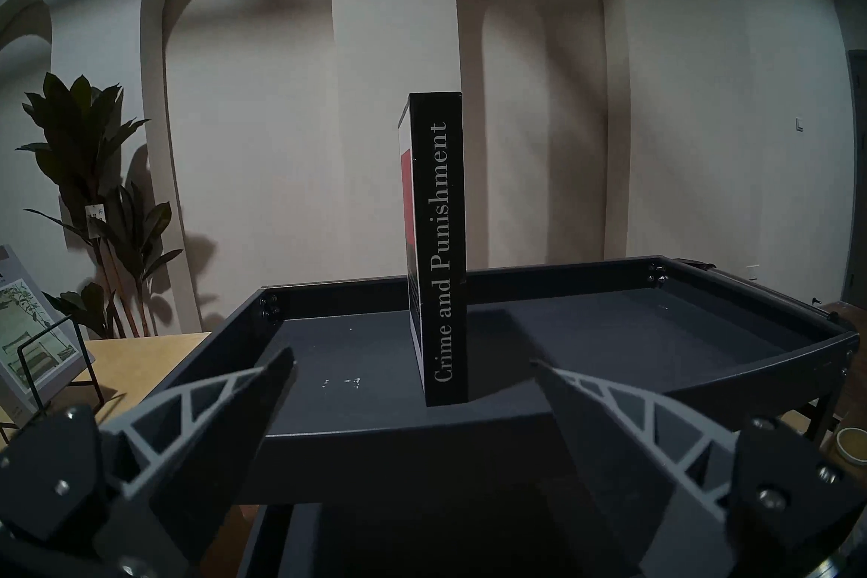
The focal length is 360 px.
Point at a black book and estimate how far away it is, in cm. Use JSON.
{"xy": [429, 127], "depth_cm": 27.2}
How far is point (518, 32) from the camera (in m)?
1.580
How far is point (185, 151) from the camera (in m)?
1.534
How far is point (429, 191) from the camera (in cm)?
28.5
